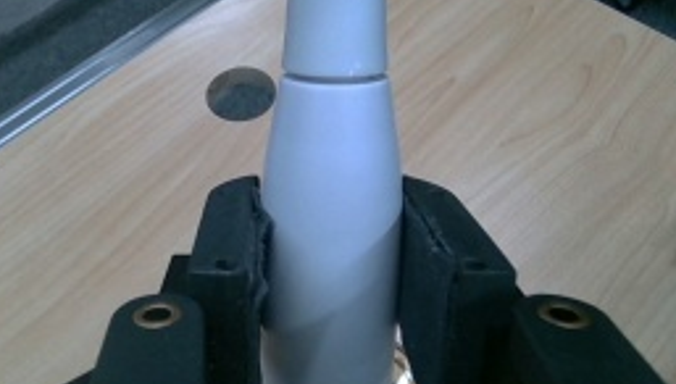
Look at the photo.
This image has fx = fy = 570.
What depth would a depth sensor at the camera report for the white toothbrush seen at column 330, row 203? 8.9 cm
How far does the camera sit from the spot at column 111, row 51? 123.6 cm
Which has more distance from the camera: the spot at column 69, row 364 or the spot at column 335, row 293? The spot at column 69, row 364
Which object lies further away from the lens, the spot at column 535, row 335 or the spot at column 88, row 145? The spot at column 88, row 145
Let me know the depth of the spot at column 64, row 324. 30.9 cm
What distance is the spot at column 540, row 343 from the camera at? 6.9 cm
How far is the spot at column 111, row 51 away from the white toothbrush seen at column 330, row 203? 129.5 cm
In three-dimensional space, how far apart are the spot at column 540, row 343 and the spot at column 64, row 324? 30.6 cm
